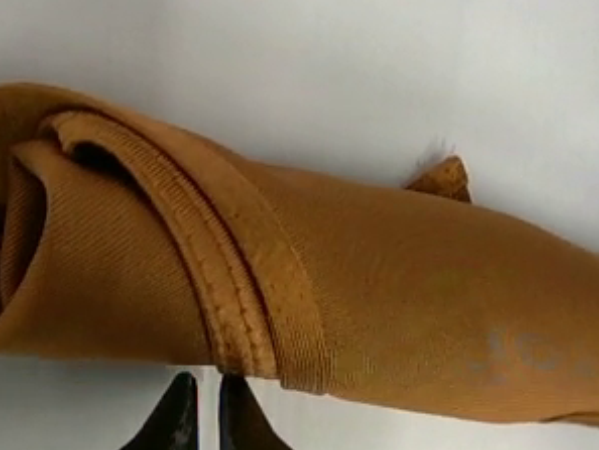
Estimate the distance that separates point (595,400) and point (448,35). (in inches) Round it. 4in
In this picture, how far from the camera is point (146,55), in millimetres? 139mm
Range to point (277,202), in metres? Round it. 0.13m
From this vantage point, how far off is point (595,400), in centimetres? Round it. 20cm
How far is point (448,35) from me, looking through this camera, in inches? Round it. 7in
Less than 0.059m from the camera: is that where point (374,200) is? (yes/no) no
